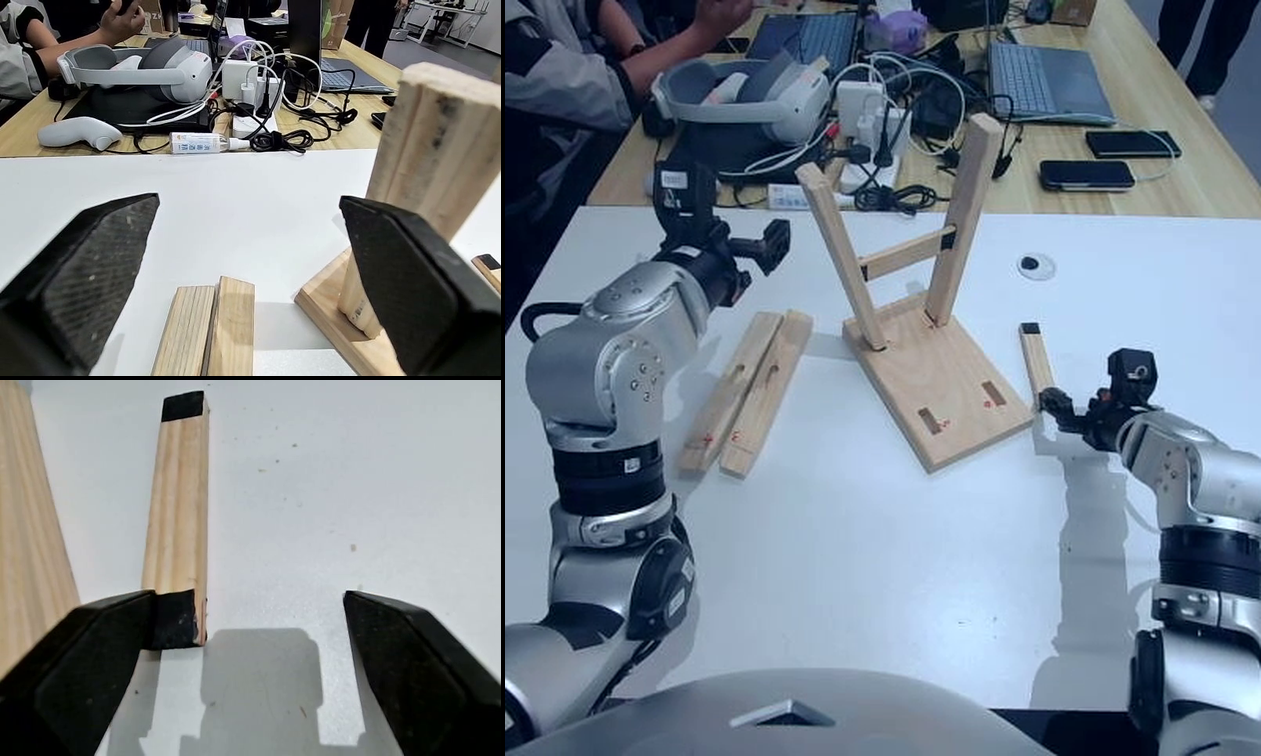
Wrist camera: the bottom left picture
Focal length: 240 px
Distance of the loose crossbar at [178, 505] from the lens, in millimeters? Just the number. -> 109
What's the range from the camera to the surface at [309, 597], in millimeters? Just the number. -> 98
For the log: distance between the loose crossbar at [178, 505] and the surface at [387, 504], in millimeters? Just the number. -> 94
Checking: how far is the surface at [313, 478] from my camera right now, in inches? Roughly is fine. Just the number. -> 5
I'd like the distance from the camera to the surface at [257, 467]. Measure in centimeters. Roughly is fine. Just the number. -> 12
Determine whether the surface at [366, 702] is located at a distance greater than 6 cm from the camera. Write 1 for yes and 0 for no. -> 1
